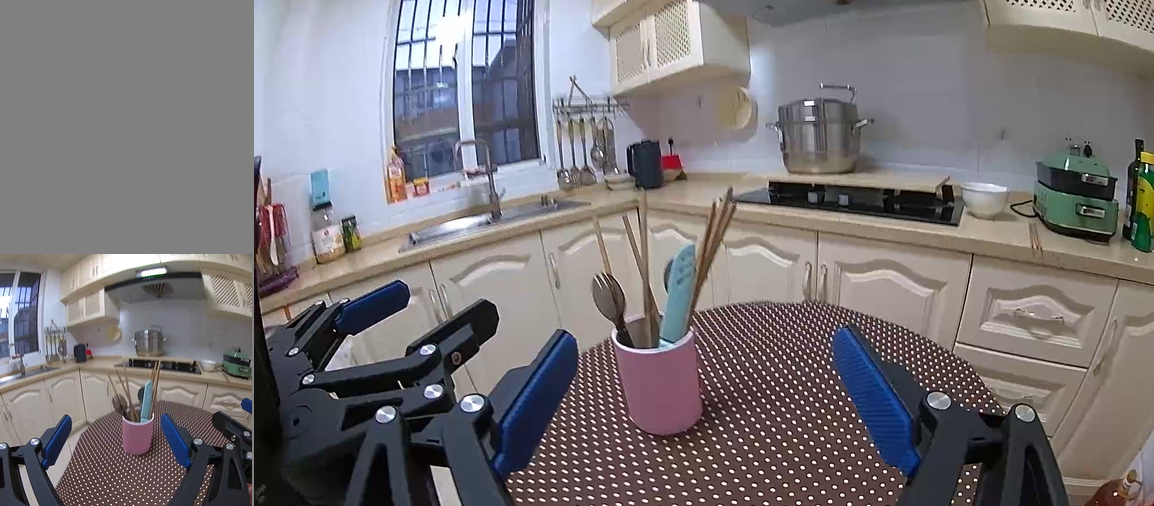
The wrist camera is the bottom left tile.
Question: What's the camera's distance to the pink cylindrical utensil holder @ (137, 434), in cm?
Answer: Roughly 28.1 cm.

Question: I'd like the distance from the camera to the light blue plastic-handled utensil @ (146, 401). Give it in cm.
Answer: It's 31.8 cm away.

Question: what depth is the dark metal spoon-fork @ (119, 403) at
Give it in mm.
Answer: That's 309 mm.

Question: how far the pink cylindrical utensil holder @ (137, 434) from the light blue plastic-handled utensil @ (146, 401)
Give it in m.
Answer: I get 0.086 m.

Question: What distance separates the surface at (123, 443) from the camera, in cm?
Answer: Roughly 31.6 cm.

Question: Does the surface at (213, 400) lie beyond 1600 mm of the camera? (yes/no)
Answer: no

